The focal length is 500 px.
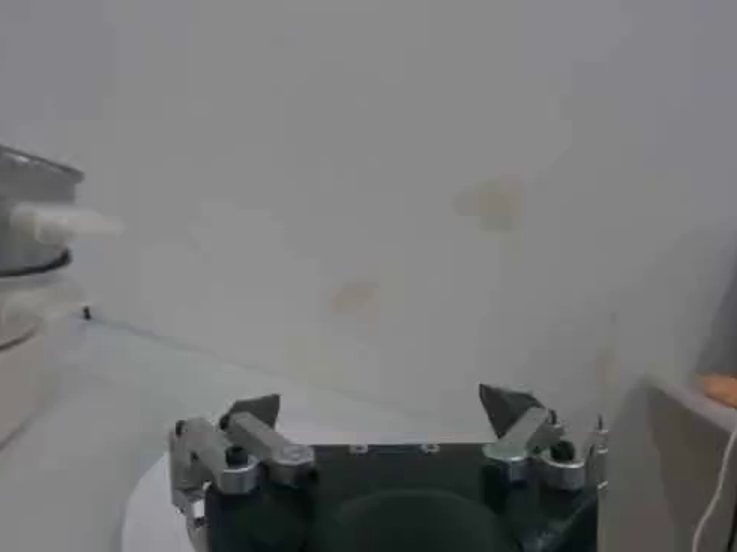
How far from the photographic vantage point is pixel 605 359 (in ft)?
2.36

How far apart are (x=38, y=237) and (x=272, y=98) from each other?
42.9cm

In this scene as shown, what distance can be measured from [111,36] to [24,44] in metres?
0.12

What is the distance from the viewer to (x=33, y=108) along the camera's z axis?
677mm

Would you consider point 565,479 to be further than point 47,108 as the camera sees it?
No

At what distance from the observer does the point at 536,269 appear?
0.71m

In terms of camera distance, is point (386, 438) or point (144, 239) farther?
point (144, 239)

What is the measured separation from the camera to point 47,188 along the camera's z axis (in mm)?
353

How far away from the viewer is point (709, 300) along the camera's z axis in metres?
0.71

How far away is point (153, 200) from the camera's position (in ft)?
2.28

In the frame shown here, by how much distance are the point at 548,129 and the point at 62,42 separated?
676mm

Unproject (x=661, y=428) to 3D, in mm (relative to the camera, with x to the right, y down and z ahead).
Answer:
(425, 221, 717)

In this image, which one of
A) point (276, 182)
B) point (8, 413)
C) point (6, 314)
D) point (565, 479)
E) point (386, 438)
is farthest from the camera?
point (276, 182)

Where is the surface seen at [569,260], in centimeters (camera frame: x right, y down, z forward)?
(28.5, -2.2, 70.8)

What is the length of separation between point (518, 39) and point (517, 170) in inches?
6.82

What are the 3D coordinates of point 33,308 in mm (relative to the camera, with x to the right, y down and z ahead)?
(-227, 22, 330)

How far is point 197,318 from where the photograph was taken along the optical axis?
714mm

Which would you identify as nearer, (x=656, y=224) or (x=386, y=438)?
(x=386, y=438)

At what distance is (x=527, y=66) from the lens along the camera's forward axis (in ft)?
2.23

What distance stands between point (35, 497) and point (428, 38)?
0.67 meters

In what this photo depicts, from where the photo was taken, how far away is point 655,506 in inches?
29.21

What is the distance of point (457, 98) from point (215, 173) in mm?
350

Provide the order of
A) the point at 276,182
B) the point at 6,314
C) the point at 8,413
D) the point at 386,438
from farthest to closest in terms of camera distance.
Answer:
1. the point at 276,182
2. the point at 386,438
3. the point at 8,413
4. the point at 6,314
